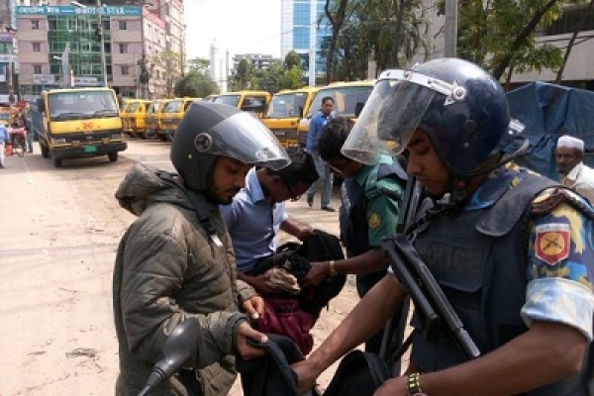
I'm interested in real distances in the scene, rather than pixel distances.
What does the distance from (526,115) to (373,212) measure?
233 inches

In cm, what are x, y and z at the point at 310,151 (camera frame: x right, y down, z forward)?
(7, -23, 297)

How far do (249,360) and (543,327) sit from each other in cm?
80

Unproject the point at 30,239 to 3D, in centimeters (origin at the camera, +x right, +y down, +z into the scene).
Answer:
(-353, 54, 778)

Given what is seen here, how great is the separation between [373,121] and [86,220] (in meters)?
8.12

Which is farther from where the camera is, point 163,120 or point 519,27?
point 163,120

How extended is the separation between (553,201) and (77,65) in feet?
227

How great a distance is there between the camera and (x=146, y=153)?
18.8m

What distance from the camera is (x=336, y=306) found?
5.08m

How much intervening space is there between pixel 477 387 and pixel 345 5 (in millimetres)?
18289

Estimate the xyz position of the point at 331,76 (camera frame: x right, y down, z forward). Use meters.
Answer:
(1.16, -4.10, 19.88)

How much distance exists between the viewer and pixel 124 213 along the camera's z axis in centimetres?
956

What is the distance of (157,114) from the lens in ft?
76.8

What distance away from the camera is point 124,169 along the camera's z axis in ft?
49.4

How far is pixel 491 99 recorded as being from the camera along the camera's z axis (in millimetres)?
1451

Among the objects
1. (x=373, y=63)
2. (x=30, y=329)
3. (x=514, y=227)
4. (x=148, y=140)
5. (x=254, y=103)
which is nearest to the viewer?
(x=514, y=227)

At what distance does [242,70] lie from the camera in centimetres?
6166

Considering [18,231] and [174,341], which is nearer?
[174,341]

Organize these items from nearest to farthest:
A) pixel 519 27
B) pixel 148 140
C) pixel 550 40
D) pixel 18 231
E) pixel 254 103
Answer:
1. pixel 18 231
2. pixel 519 27
3. pixel 254 103
4. pixel 550 40
5. pixel 148 140

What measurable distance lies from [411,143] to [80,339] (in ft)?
12.4

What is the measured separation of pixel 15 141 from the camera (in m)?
19.9

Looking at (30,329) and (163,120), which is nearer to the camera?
(30,329)

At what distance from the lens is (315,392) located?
5.79 ft
